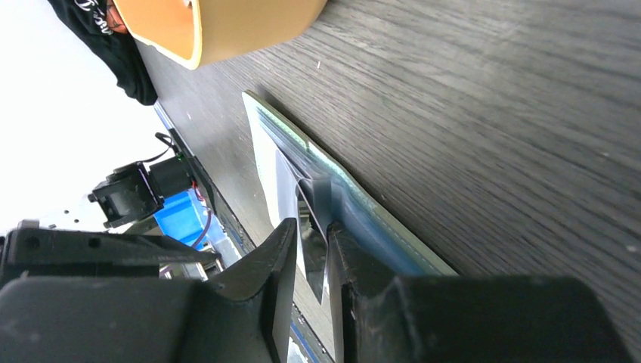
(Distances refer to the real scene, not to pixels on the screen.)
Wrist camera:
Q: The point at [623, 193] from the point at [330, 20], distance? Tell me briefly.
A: Roughly 85 mm.
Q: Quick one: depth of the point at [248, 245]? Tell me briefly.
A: I'd estimate 435 mm.
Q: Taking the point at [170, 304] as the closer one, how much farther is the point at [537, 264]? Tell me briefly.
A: That's about 42 mm.
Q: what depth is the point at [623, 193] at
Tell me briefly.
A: Approximately 55 mm.
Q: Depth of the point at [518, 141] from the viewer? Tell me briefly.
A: The camera is 67 mm from the point at [518, 141].
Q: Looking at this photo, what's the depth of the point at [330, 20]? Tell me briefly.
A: It's roughly 101 mm from the lens.
